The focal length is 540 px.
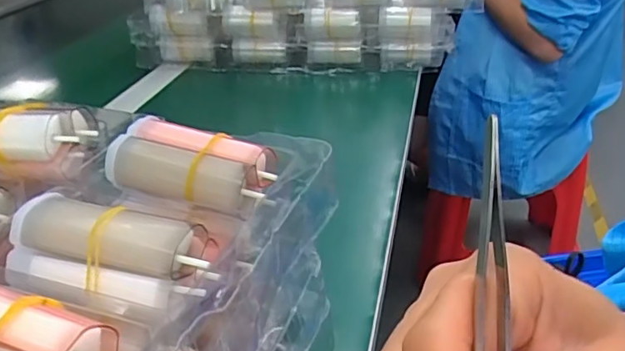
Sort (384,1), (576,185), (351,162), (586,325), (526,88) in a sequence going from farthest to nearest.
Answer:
(576,185), (526,88), (351,162), (384,1), (586,325)

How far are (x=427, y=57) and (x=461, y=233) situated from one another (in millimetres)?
672

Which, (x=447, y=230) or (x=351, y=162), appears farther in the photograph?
(x=447, y=230)

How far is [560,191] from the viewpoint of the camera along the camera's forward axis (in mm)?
1179

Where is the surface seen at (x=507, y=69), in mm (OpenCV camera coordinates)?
(375, -204, 1025)

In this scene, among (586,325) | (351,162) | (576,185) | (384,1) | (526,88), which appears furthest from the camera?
(576,185)

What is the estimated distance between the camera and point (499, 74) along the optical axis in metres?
1.034

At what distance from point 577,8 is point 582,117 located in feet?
0.899

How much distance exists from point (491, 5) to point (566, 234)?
60.5cm

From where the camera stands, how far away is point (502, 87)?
40.63 inches

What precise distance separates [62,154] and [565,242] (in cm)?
128.2

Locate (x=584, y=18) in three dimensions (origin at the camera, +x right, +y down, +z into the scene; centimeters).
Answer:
(48.2, -27.7, 93.3)

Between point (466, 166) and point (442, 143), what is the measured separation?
0.229ft

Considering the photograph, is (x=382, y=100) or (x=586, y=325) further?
(x=382, y=100)

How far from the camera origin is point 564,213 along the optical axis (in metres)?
1.230

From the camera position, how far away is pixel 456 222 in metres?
1.239

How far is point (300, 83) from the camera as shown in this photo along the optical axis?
68.1 cm

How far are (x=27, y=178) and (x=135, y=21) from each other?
46.9 cm

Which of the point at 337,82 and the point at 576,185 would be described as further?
the point at 576,185

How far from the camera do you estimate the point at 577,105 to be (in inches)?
42.33

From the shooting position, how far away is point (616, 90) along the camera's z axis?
123.3 centimetres

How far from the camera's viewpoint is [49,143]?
24.6cm

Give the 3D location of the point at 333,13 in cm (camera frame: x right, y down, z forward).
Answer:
(2.6, -19.3, 64.7)
